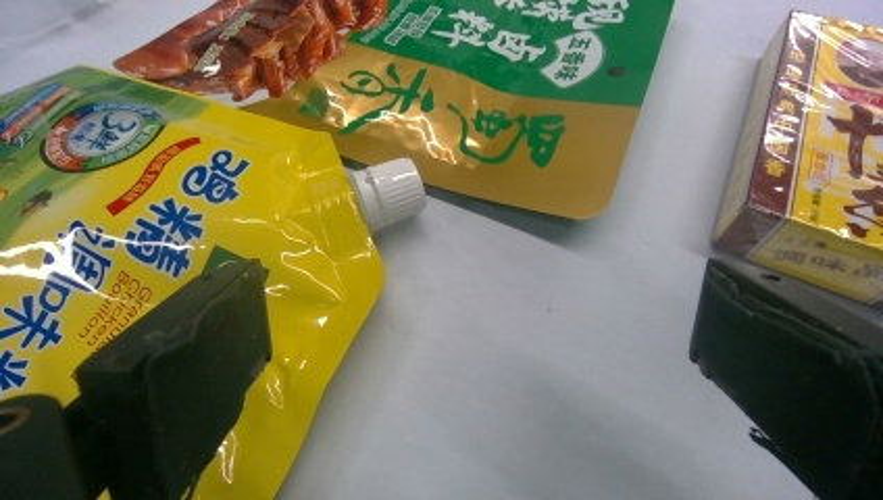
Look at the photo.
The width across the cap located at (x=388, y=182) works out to 21 mm.
